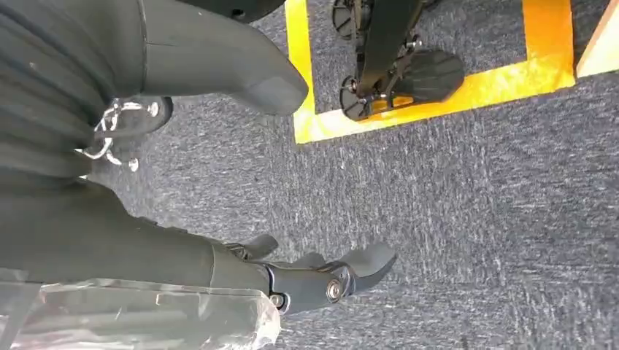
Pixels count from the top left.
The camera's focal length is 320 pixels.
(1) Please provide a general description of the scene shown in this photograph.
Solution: The view looks down on a grey carpeted floor, with dark robotic fingers extending in from the left side. Strips of yellow-orange tape mark a corner on the floor near the top, and a black mechanical part stands beside them. A piece of clear plastic is visible at the lower left.
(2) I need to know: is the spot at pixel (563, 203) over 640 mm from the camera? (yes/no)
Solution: no
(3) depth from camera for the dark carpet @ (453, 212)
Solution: About 524 mm.
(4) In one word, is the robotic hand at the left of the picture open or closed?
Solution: Open
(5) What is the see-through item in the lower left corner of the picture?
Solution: A piece of clear plastic
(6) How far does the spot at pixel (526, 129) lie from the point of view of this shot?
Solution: 475 mm.
